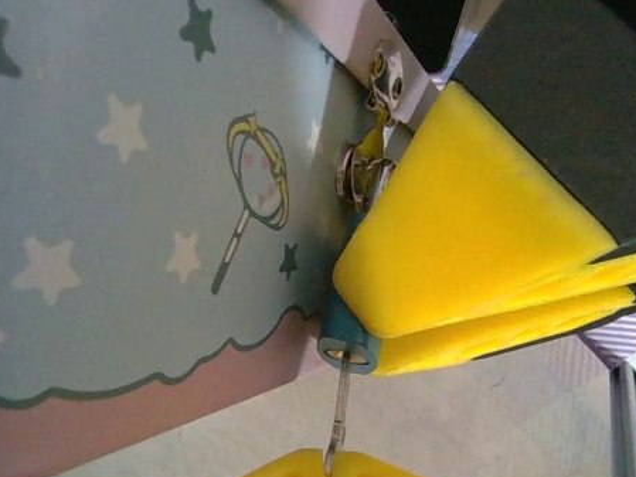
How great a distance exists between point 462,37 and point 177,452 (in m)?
0.167

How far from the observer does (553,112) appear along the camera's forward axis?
3.30 inches

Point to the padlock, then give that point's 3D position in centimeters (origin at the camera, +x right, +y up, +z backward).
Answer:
[346, 344], at (0.5, -1.8, -9.1)

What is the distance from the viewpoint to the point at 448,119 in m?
0.084

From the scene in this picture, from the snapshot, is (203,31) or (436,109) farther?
(436,109)

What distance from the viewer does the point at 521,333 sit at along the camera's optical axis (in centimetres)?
11.8

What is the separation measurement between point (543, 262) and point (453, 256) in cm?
1.3

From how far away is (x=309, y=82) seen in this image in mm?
89

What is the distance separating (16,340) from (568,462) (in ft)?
1.355

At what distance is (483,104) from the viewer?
8.5 cm

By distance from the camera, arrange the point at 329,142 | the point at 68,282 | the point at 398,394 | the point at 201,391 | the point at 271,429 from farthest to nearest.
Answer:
1. the point at 398,394
2. the point at 271,429
3. the point at 329,142
4. the point at 201,391
5. the point at 68,282

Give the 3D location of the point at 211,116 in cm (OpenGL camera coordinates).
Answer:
(-1.3, 1.5, -7.0)

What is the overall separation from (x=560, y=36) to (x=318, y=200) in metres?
0.047

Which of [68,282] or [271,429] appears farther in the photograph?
[271,429]

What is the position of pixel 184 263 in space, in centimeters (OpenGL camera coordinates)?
(-1.7, -0.3, -7.1)

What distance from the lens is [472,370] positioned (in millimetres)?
381

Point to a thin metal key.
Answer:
(337,421)

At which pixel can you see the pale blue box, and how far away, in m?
(65,215), 0.053 m

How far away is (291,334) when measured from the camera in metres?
0.098

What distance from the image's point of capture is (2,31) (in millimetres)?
46
